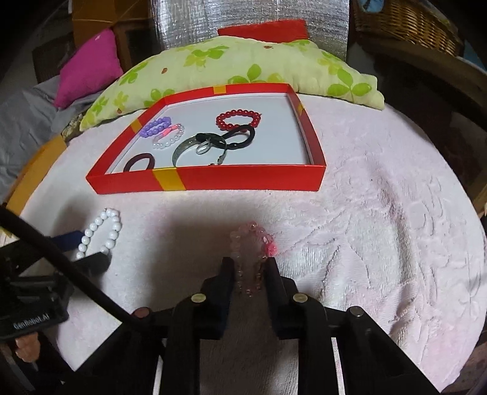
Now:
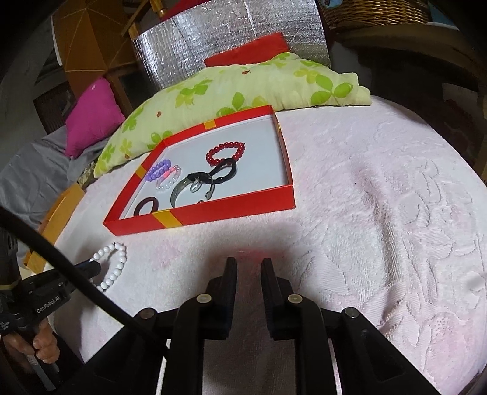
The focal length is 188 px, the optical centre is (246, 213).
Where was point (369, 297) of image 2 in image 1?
[387, 292]
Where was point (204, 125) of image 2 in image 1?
[213, 90]
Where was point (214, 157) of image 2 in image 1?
[225, 122]
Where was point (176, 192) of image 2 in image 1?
[179, 151]
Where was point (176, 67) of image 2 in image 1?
[187, 31]
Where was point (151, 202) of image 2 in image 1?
[147, 159]
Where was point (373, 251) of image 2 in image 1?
[390, 248]
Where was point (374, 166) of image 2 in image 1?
[389, 168]
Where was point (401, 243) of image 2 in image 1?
[415, 245]
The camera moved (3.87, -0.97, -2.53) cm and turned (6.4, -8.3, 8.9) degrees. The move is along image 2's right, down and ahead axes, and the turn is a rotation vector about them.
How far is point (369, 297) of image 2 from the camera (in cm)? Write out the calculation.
Same point in image 1: (387, 292)
Lens distortion: too large to triangulate
Depth: about 10.4 cm
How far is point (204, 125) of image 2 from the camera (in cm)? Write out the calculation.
Same point in image 1: (213, 90)
Lens distortion: too large to triangulate
Depth: about 37.2 cm
